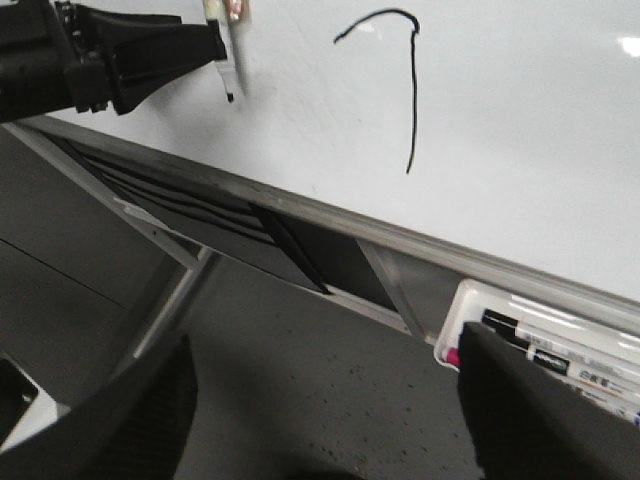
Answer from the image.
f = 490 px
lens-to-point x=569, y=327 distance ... 43 centimetres
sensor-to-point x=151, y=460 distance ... 9 centimetres
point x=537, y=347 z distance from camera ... 43 centimetres
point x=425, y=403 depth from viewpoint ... 111 centimetres
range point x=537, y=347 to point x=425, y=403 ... 75 centimetres
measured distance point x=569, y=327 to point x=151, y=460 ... 42 centimetres
